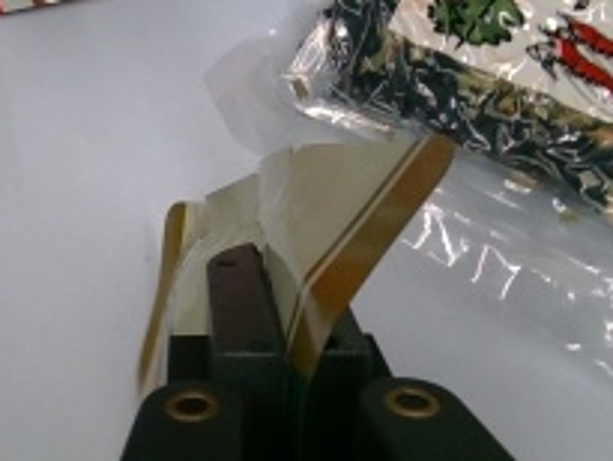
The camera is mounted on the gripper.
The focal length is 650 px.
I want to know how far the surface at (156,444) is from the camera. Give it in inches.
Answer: About 2.4in
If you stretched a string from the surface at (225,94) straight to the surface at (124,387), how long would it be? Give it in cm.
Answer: About 12.9cm
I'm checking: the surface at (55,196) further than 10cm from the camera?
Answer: Yes
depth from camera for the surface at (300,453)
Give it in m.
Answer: About 0.078m
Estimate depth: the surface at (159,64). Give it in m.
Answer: About 0.284m
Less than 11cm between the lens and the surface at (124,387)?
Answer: No
